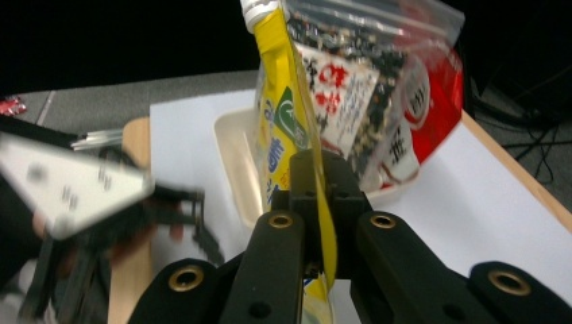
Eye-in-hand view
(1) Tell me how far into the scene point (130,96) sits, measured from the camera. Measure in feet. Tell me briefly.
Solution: That's 4.9 feet.
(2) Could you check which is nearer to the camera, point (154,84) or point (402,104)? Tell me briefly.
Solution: It looks like point (402,104) is nearer.
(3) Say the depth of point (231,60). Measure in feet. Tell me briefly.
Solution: Its depth is about 4.5 feet.
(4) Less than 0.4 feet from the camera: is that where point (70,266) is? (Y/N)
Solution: N
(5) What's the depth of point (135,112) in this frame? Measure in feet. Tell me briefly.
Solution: Depth: 4.6 feet.
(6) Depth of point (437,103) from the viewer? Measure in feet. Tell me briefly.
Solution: The depth is 0.8 feet.
